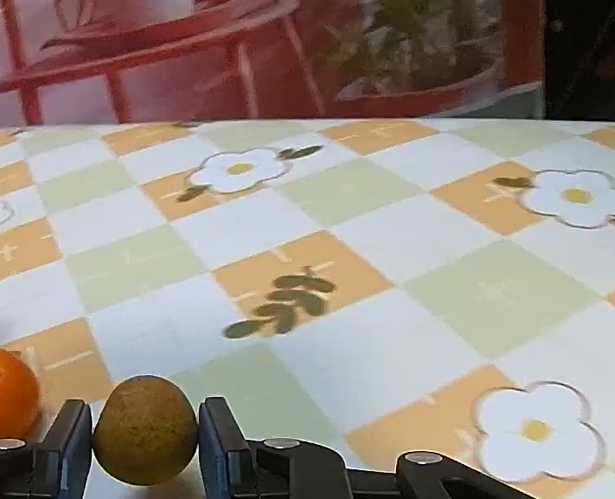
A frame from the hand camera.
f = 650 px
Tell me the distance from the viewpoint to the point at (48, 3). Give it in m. 0.783
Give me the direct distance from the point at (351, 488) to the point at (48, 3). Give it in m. 0.856
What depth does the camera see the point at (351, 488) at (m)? 0.091
